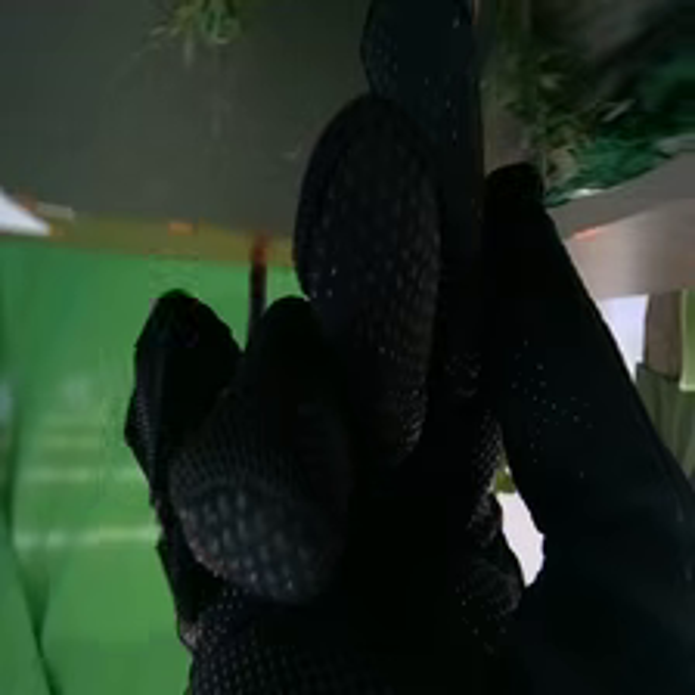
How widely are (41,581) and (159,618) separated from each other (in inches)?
13.42

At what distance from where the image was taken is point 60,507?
1.085 metres

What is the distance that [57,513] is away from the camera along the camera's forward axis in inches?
42.65

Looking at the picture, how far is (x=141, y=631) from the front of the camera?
114.7 cm

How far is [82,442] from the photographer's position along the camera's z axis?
110.6 centimetres

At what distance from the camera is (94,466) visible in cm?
111.5

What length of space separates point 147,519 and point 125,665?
26.9 centimetres

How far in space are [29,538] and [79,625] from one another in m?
0.209

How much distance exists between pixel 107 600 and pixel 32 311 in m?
0.558

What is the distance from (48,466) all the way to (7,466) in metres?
0.104

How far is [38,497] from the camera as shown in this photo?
3.517 feet

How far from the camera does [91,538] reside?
110.8 centimetres

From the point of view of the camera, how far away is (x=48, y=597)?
42.13 inches

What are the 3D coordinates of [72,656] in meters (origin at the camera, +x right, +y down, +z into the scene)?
(-0.869, 0.548, 1.087)

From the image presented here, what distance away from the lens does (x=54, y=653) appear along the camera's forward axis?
3.520 ft

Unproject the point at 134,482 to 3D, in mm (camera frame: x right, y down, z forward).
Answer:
(-712, 256, 1148)

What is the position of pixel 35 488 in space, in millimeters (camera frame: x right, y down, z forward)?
(-971, 249, 1070)
